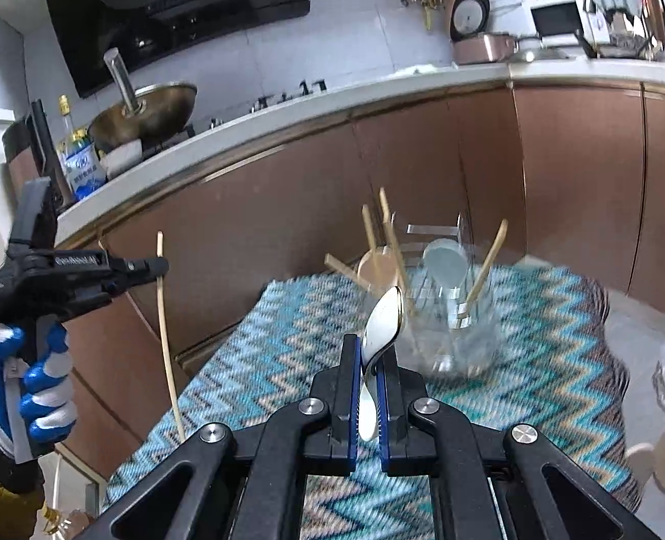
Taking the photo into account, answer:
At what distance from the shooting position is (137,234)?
52.0 centimetres

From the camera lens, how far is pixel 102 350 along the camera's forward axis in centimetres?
54.1

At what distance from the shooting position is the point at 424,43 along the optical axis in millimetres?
1161

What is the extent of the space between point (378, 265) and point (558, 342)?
0.794 ft

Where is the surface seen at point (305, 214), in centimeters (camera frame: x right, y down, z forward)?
(-5.8, -11.5, 65.5)

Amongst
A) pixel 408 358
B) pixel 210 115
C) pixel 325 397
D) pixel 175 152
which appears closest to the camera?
pixel 325 397

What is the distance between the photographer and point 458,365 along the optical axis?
1.036 ft

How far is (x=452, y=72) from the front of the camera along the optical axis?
66.3 cm

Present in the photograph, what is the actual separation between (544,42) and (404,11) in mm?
663

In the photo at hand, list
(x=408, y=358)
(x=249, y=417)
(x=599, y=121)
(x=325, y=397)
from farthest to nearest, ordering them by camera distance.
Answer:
(x=599, y=121) > (x=249, y=417) > (x=408, y=358) > (x=325, y=397)

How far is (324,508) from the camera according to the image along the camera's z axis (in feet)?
0.80

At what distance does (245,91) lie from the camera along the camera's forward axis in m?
0.99

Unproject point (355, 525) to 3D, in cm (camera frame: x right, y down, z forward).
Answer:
(1.3, 23.6, 22.1)

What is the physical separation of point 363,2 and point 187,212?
1189mm

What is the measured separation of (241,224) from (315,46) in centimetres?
88.3

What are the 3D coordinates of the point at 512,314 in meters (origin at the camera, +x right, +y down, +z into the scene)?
(0.240, 0.061, 0.375)

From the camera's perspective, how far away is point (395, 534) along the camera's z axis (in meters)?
0.20

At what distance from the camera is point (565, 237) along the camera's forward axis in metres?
0.85

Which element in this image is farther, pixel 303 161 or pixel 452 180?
pixel 452 180

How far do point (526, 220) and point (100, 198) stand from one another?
1.25 meters

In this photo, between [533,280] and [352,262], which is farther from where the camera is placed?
[352,262]

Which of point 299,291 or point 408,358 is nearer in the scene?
point 408,358

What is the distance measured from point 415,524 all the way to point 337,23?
1.46m
